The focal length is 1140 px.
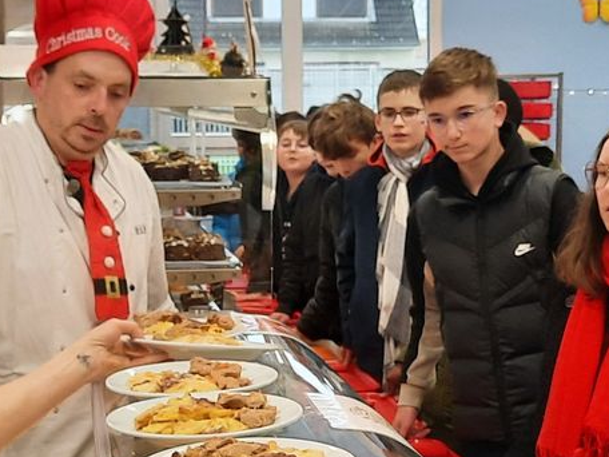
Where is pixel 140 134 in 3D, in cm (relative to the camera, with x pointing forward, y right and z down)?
(538, -77, -44)

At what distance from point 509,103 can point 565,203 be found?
37 centimetres

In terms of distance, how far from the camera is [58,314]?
2567 mm

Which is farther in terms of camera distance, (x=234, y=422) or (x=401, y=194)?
(x=401, y=194)

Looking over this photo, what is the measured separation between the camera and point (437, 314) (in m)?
3.59

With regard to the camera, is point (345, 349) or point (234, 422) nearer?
point (234, 422)

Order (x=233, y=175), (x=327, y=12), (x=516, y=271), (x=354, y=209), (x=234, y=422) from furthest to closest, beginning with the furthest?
(x=327, y=12) > (x=233, y=175) > (x=354, y=209) > (x=516, y=271) > (x=234, y=422)

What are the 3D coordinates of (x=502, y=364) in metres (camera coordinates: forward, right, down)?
(3.18, 0.55, 0.38)

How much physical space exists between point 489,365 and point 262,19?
24.4 feet

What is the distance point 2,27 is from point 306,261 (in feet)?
17.1

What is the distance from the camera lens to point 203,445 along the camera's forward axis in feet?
6.18

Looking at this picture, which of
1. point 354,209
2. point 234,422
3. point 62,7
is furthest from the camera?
point 354,209

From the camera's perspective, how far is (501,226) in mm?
3224

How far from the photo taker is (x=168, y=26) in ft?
16.1

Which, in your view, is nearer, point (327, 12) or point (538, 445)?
point (538, 445)

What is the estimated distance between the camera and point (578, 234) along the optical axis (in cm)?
274

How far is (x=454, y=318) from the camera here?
10.7 feet

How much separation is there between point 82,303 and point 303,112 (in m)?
7.90

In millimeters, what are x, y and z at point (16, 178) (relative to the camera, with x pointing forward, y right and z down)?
(2595, -655, -113)

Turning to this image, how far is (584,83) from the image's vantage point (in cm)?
1028

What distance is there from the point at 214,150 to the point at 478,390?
5.03m

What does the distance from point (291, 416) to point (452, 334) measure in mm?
1250

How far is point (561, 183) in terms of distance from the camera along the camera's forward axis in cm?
328
